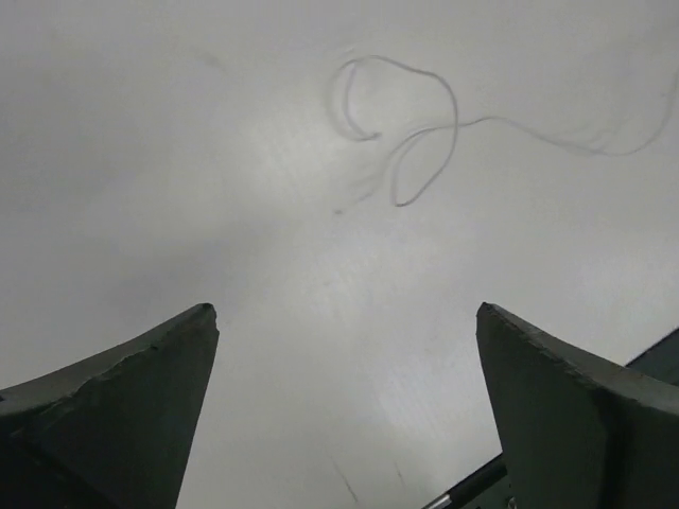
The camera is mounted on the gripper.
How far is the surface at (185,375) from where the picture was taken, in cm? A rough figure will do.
Approximately 12 cm
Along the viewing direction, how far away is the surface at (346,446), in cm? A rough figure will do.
Approximately 36 cm
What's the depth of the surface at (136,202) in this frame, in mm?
Approximately 273 mm
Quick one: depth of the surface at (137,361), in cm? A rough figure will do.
Approximately 9 cm
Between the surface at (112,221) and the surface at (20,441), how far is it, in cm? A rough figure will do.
Approximately 24 cm
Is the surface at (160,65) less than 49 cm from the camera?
Yep
